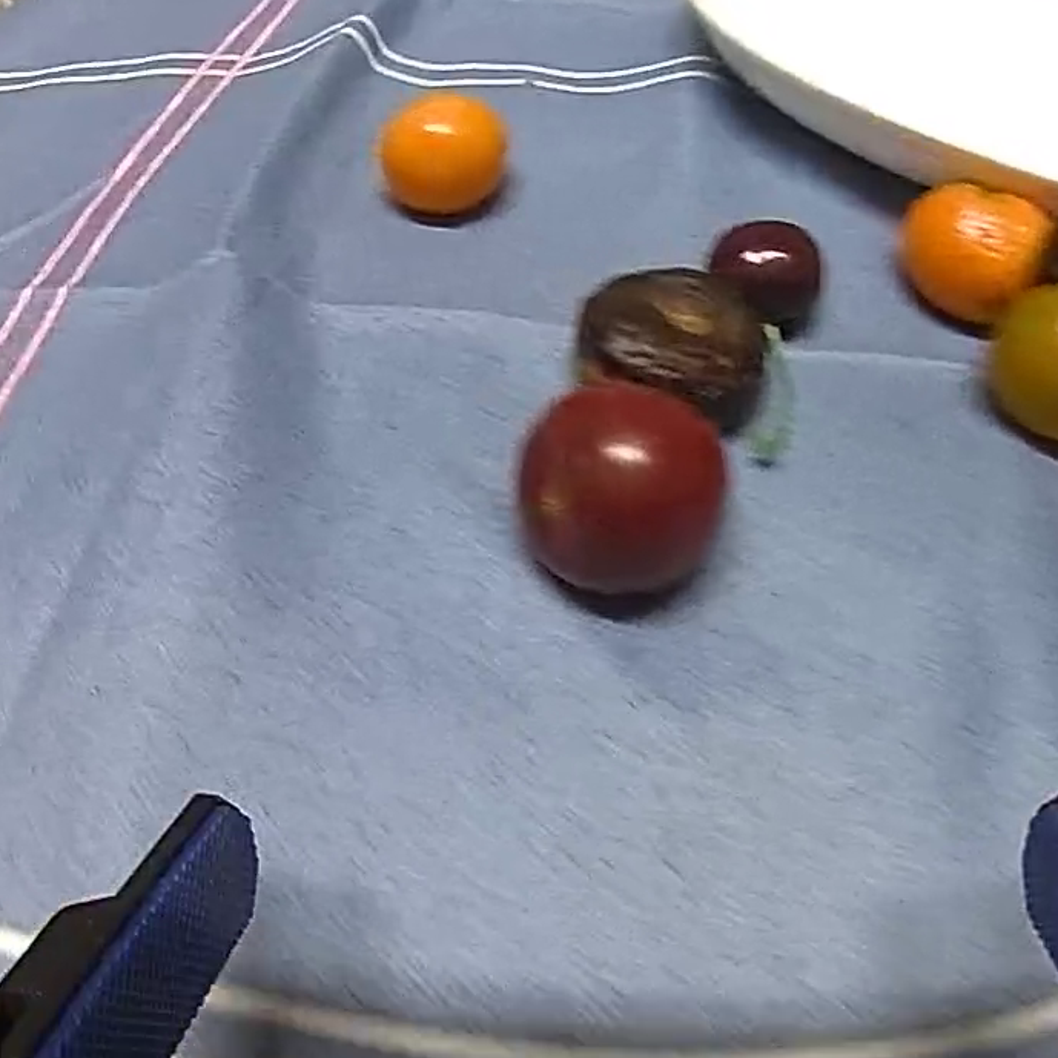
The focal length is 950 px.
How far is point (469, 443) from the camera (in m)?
0.20
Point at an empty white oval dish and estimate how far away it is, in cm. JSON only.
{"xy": [988, 74], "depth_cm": 33.8}
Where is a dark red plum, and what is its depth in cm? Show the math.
Pixel: (622, 492)
Opposite edges: (590, 601), (648, 386)
Apparent size = √((648 − 590)² + (601 − 386)²) = 223 px
Actual size ≈ 3.9 cm
Distance from the camera = focal length × actual size ÷ apparent size = 950 × 3.9 ÷ 223 = 16.6 cm
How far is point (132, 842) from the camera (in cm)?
13.5
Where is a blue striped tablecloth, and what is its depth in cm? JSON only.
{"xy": [189, 611], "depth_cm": 16.2}
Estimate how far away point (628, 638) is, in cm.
17.1
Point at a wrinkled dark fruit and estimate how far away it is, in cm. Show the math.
Pixel: (673, 346)
Opposite edges: (584, 301), (770, 372)
Apparent size = √((770 − 584)² + (372 − 301)²) = 199 px
Actual size ≈ 4.3 cm
Distance from the camera = focal length × actual size ÷ apparent size = 950 × 4.3 ÷ 199 = 20.5 cm
